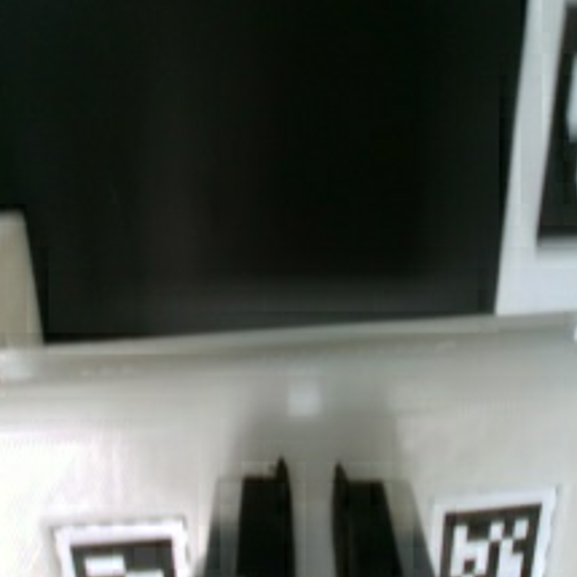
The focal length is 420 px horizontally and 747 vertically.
Q1. Depth estimate for the point at [347, 175], please.
Options: 249 mm | 141 mm
A1. 141 mm

Q2. i need the depth for the point at [186, 489]
Options: 229 mm | 83 mm | 138 mm
A2. 83 mm

Q3. Quick one: depth of the point at [277, 122]?
Options: 35 mm | 269 mm | 69 mm | 137 mm
A3. 137 mm

Q4. Guess how far the point at [170, 304] is from the lens.
Options: 105 mm | 210 mm | 149 mm
A4. 149 mm

Q5. distance from camera to the point at [489, 216]?
Options: 231 mm | 145 mm
A5. 145 mm

